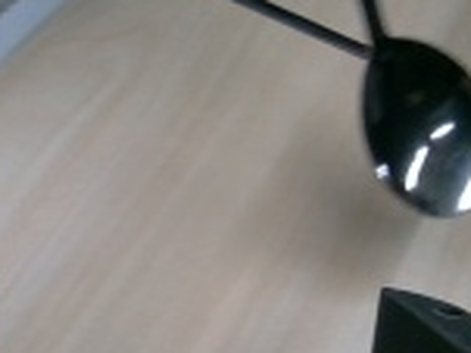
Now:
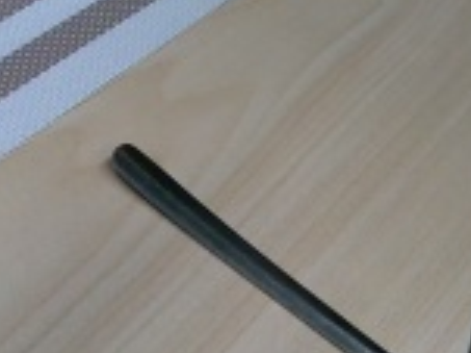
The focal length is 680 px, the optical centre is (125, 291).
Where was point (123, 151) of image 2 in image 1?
out of view
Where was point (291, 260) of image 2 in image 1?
out of view
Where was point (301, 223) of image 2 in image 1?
[25, 335]
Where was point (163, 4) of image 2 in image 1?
out of view
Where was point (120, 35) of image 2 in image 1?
out of view
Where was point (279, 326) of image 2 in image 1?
out of view
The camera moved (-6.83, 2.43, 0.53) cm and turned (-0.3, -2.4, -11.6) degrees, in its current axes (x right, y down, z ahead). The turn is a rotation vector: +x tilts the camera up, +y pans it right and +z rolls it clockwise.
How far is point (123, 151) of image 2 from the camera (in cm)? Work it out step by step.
Match in image 1: out of view, so can't triangulate
Depth by eye ≈ 18.0 cm
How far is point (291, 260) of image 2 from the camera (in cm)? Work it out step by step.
Match in image 1: out of view, so can't triangulate
Depth by eye ≈ 17.4 cm
